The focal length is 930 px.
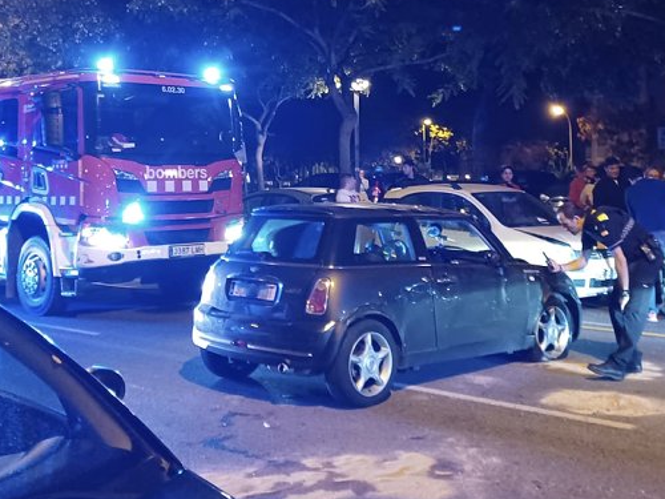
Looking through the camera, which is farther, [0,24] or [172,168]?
[0,24]

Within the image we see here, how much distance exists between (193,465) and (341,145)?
14.7 metres

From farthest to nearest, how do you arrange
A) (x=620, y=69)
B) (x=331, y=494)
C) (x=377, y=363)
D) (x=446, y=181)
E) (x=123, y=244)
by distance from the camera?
(x=620, y=69) → (x=446, y=181) → (x=123, y=244) → (x=377, y=363) → (x=331, y=494)

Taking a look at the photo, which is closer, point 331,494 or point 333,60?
point 331,494

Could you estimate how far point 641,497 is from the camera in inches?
209

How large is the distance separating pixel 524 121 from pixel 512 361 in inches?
1367

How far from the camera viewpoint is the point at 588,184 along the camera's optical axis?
14602mm

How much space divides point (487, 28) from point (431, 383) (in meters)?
12.0

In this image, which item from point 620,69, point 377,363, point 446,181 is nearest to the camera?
point 377,363

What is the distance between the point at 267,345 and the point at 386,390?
1.00 m

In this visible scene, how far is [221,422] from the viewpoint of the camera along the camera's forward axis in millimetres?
6779

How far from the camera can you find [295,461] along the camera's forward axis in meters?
5.88

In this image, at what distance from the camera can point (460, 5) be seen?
18.4 meters

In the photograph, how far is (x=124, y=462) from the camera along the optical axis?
2.80 metres

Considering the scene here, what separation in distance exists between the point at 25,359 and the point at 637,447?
4443 mm

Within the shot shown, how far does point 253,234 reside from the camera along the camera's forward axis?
25.3 ft

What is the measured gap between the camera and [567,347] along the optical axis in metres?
9.05

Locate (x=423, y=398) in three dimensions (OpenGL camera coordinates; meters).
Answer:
(0.72, -1.19, -7.52)

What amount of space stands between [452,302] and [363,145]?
119ft

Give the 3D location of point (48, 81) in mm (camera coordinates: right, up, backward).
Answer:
(-3501, 2069, -11210)

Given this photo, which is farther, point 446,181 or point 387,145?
point 387,145

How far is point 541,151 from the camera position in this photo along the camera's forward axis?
37431 millimetres

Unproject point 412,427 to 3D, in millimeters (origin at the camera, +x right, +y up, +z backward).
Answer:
(563, -1257, -6655)
